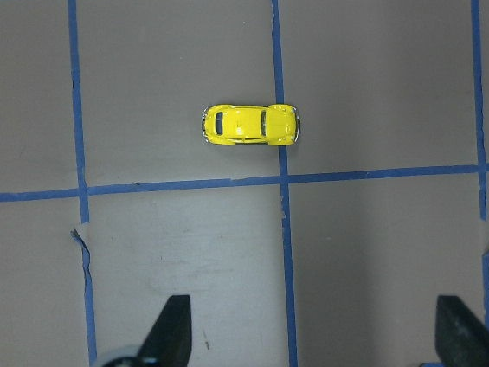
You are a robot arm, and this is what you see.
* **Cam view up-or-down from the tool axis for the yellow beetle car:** up
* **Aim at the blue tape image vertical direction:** up
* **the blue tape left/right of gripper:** left
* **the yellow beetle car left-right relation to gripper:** left
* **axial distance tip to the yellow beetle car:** 29.6 cm
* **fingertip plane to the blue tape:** 33.5 cm
